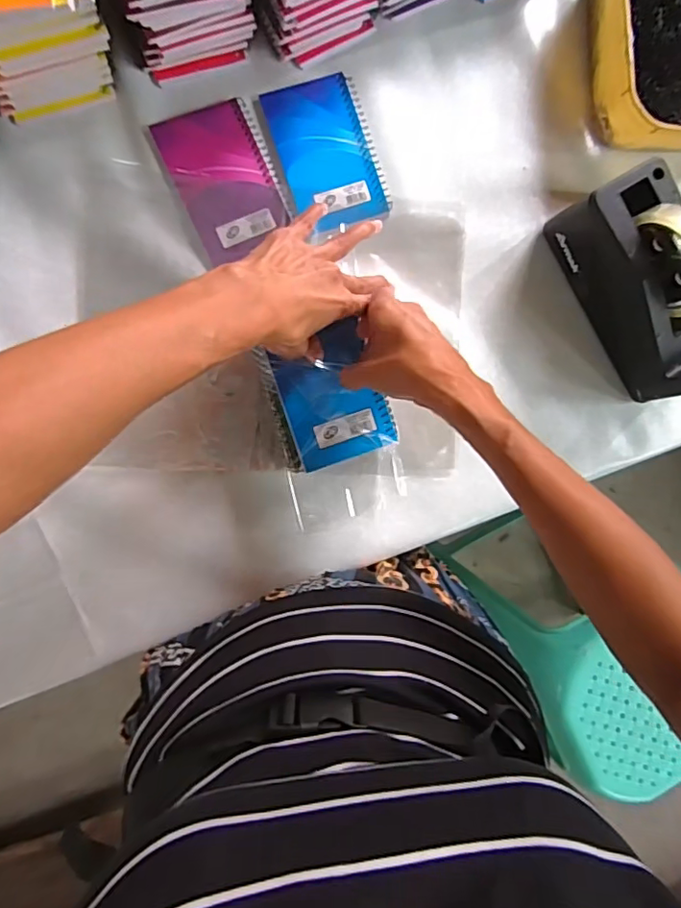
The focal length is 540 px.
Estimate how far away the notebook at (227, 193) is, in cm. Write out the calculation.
Endpoints: (182, 114), (245, 256)
True span ≈ 13.6 cm
Span in pixels = √((245 − 182)² + (256 − 114)²) = 155 px
Depth = focal length × true span / span in pixels = 540 × 13.6 / 155 = 47.4 cm
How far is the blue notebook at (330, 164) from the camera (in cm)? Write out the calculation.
Endpoints: (296, 84), (346, 228)
True span ≈ 13.8 cm
Span in pixels = √((346 − 296)² + (228 − 84)²) = 152 px
Depth = focal length × true span / span in pixels = 540 × 13.8 / 152 = 49.0 cm
